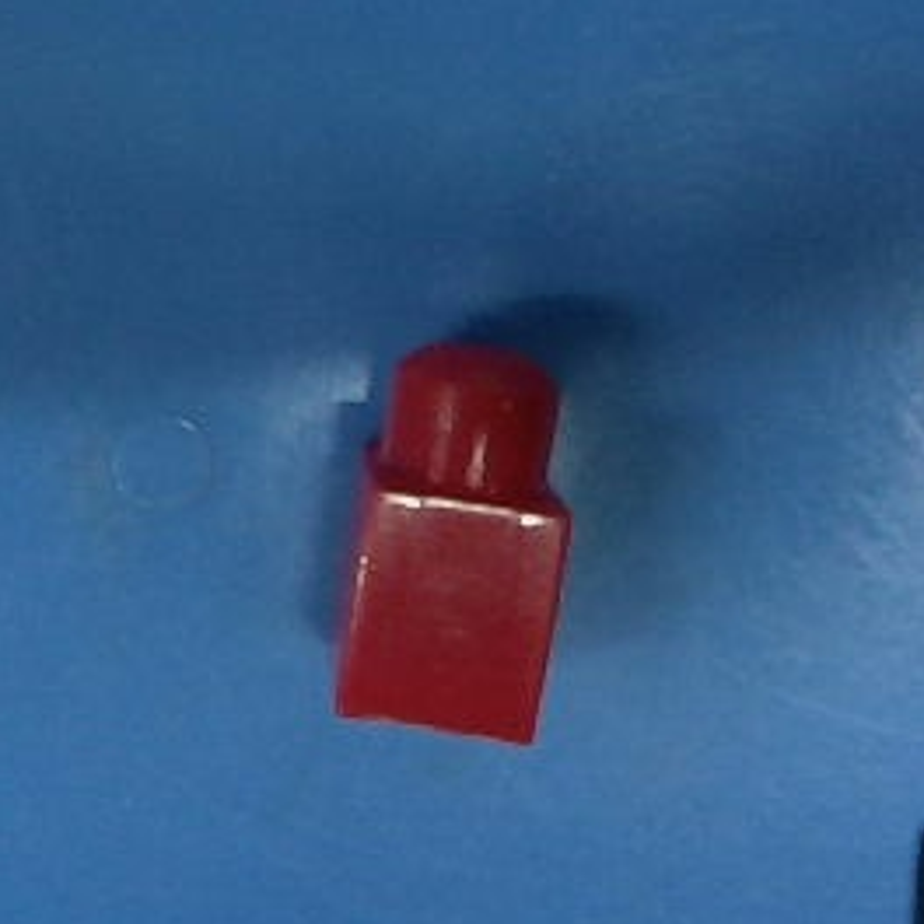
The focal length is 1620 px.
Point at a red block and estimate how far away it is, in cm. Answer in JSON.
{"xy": [460, 519], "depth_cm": 24.5}
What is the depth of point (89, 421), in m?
0.27
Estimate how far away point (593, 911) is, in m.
0.28
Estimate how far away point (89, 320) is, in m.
0.27
